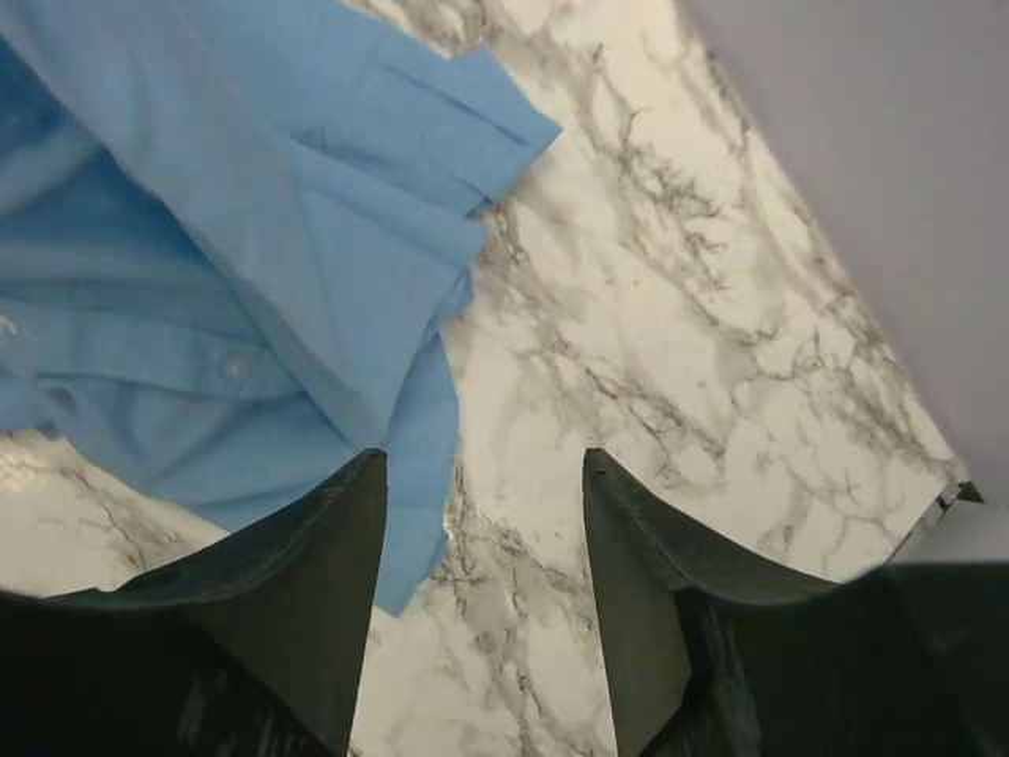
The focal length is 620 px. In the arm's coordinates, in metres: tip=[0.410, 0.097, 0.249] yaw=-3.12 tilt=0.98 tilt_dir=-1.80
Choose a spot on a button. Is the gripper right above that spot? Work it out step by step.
Button: pixel (237, 366)
Going straight down, the gripper lands at: (365, 442)
Offset right in the picture ≈ -0.069 m
Offset up in the picture ≈ 0.042 m
Picture right, in the arm's axes = (cos(yaw), sin(yaw)) = (cos(-3.12), sin(-3.12)) = (-1.000, -0.022)
Picture up, in the arm's axes = (-sin(yaw), cos(yaw)) = (0.022, -1.000)
Move = offset right · picture right + offset up · picture up = -0.069 · (-1.000, -0.022) + 0.042 · (0.022, -1.000) = (0.070, -0.040) m
New position = tip + move = (0.410, 0.097) + (0.070, -0.040) = (0.480, 0.057) m
Distance to move = √(0.070² + (-0.040)²) = 0.081 m
Lined up (within 0.02 m)? 0.081 ≥ 0.02, so no
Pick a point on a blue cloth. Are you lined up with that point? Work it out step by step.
Blue cloth: pixel (327, 149)
Going straight down, the gripper lands at: (365, 442)
Offset right in the picture ≈ -0.023 m
Offset up in the picture ≈ 0.177 m
Picture right, in the arm's axes = (cos(yaw), sin(yaw)) = (cos(-3.12), sin(-3.12)) = (-1.000, -0.022)
Picture up, in the arm's axes = (-sin(yaw), cos(yaw)) = (0.022, -1.000)
Move = offset right · picture right + offset up · picture up = -0.023 · (-1.000, -0.022) + 0.177 · (0.022, -1.000) = (0.027, -0.176) m
New position = tip + move = (0.410, 0.097) + (0.027, -0.176) = (0.437, -0.079) m
Distance to move = √(0.027² + (-0.176)²) = 0.178 m
Lined up (within 0.02 m)? 0.178 ≥ 0.02, so no
